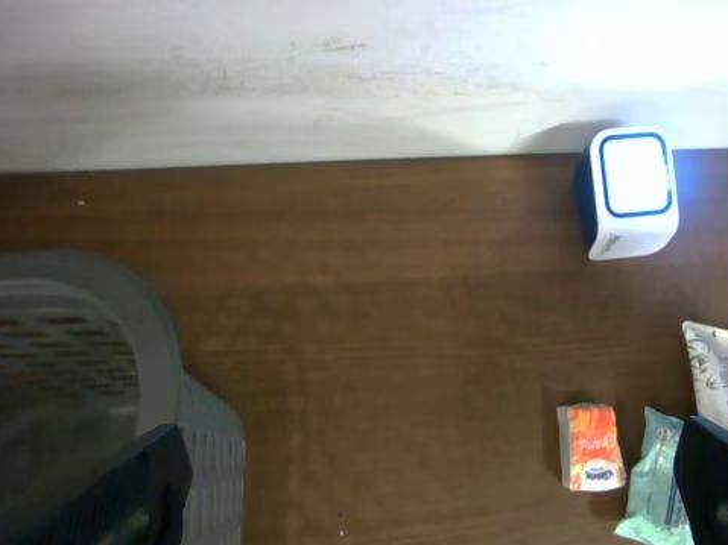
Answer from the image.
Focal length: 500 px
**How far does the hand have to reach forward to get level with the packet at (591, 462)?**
~26.4cm

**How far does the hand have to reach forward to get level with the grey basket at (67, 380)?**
~24.9cm

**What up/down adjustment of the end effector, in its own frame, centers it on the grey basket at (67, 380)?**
down by 18.2cm

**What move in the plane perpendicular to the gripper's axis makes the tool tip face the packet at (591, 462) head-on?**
right by 14.5cm and down by 28.7cm

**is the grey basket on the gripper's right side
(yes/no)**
no

